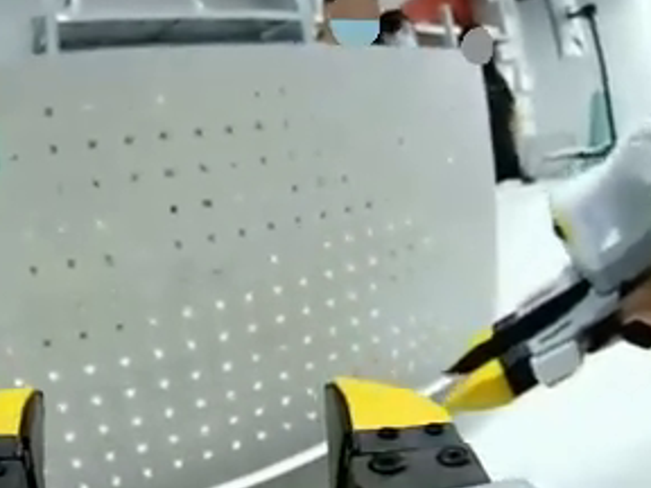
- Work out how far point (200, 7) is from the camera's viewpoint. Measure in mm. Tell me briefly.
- The range from the camera to point (200, 7) is 2272mm.
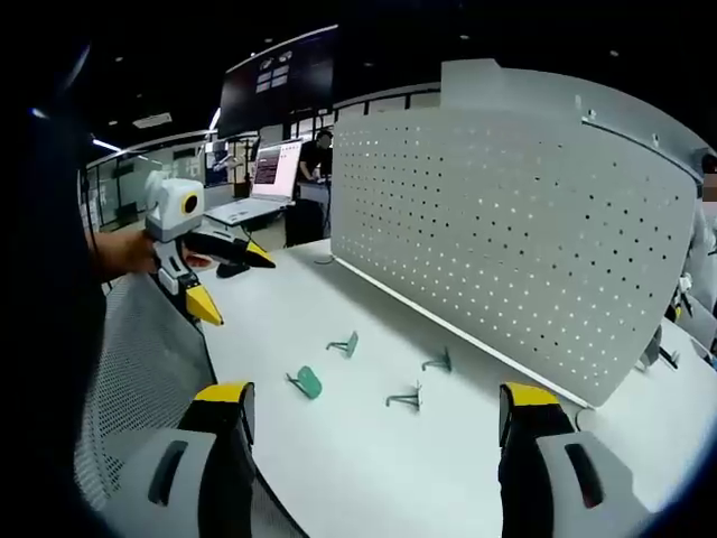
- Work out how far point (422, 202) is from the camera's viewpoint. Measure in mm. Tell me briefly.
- The range from the camera to point (422, 202) is 386mm.
